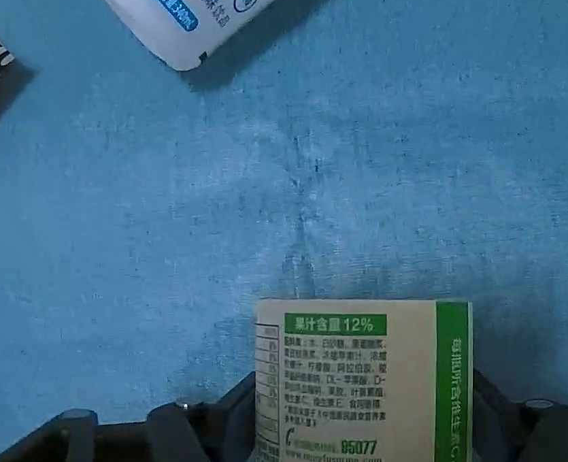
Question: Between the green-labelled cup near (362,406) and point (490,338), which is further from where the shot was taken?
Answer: point (490,338)

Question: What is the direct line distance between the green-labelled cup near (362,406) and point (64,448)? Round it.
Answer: 6 centimeters

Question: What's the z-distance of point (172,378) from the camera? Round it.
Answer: 18 centimeters

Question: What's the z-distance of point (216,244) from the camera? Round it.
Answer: 18 centimeters

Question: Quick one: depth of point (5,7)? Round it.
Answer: 22 centimeters

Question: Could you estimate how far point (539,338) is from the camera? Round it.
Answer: 17 centimeters

